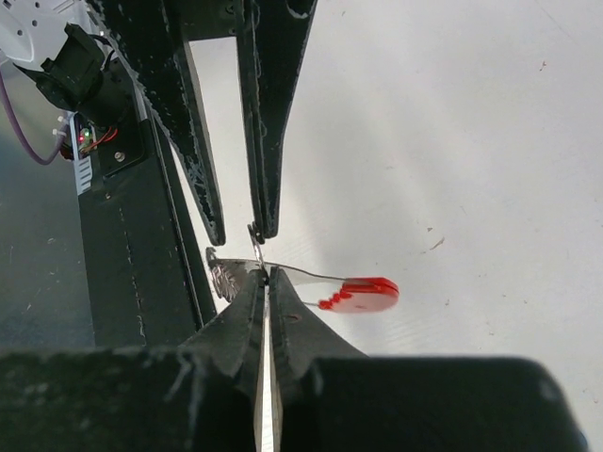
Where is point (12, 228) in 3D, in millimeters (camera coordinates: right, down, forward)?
(-418, 3, 555)

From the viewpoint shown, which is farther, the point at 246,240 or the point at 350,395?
the point at 246,240

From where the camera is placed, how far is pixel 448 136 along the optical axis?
431 mm

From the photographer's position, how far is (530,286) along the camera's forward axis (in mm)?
365

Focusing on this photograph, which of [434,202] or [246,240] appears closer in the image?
[434,202]

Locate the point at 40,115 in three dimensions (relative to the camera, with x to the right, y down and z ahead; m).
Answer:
(-0.418, -0.178, 0.620)

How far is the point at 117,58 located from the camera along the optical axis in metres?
0.597

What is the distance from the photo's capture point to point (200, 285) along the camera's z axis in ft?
1.479

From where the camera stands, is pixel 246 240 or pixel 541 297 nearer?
pixel 541 297

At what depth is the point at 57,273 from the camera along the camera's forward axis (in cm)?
50.6

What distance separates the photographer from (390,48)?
0.486 m

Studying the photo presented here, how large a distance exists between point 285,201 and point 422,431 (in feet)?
1.398

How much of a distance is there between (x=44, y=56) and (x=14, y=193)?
244 millimetres

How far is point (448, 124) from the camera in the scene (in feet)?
1.427

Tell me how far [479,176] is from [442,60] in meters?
0.146

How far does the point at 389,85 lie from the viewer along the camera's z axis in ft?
1.540

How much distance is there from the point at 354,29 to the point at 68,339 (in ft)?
1.694
